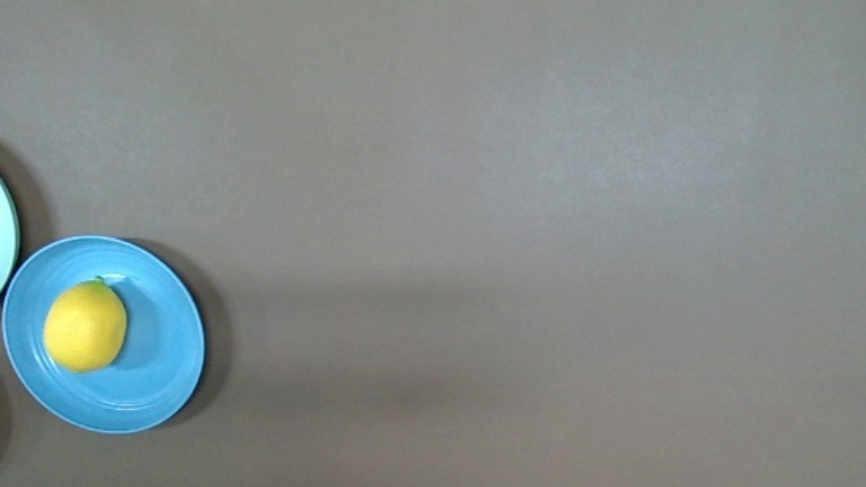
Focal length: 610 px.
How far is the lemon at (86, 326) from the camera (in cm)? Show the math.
Physical span ≈ 7.8 cm
Edges: (54, 359), (117, 296)
Span in pixels = √((117 − 54)² + (359 − 296)²) = 89 px
Distance = focal length × physical span / span in pixels = 610 × 7.8 / 89 = 53.5 cm
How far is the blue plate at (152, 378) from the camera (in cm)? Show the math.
Physical span ≈ 19.5 cm
Edges: (3, 335), (202, 335)
Span in pixels = 202 − 3 = 199 px
Distance = focal length × physical span / span in pixels = 610 × 19.5 / 199 = 59.8 cm
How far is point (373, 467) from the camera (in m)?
0.630
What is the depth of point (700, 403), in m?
0.607
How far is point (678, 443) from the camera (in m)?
0.616
